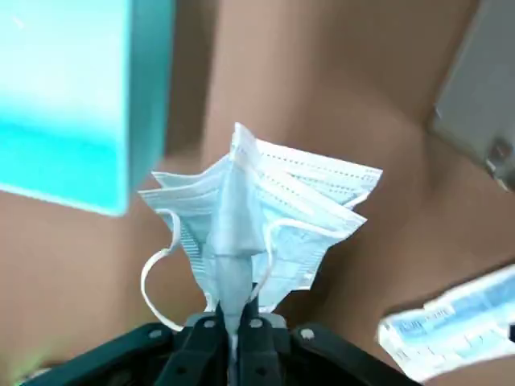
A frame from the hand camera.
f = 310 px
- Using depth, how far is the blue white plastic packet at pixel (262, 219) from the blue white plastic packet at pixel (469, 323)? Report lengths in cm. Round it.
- Roughly 38 centimeters in a straight line.
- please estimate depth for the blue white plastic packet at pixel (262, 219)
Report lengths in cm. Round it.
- It's about 14 centimeters away.
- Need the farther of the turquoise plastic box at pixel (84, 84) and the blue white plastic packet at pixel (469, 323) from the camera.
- That's the blue white plastic packet.
